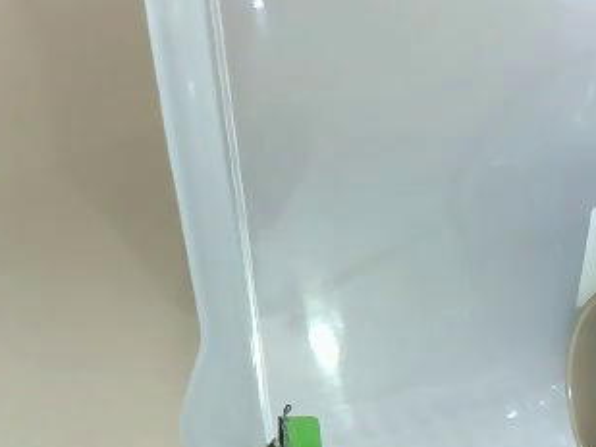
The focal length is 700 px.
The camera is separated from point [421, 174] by 19.1 cm.
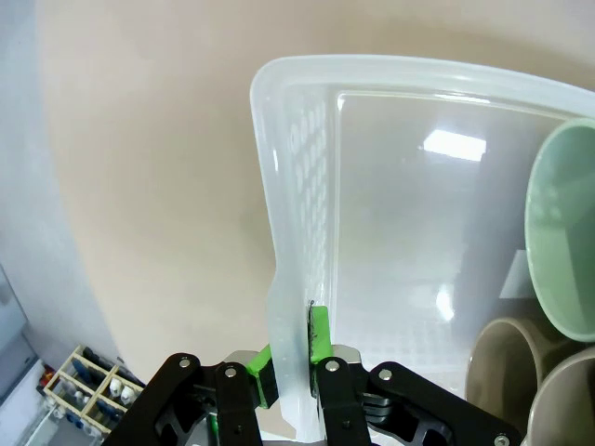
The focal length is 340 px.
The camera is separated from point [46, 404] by 224.2 cm.
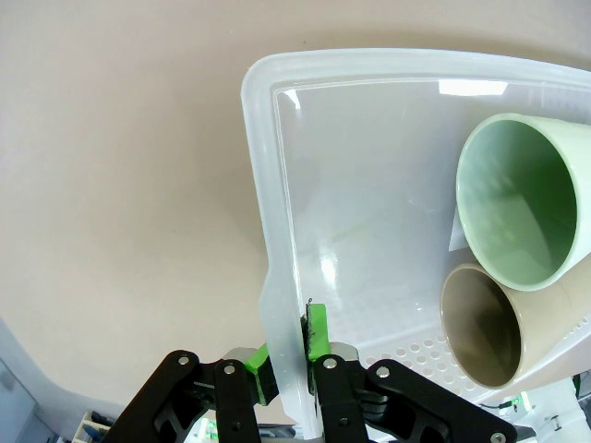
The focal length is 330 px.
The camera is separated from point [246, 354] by 11.7 cm.
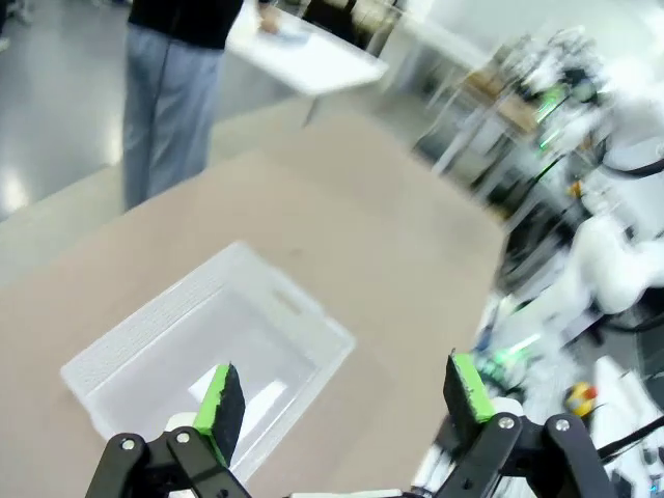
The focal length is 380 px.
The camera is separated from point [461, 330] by 66.7 cm.
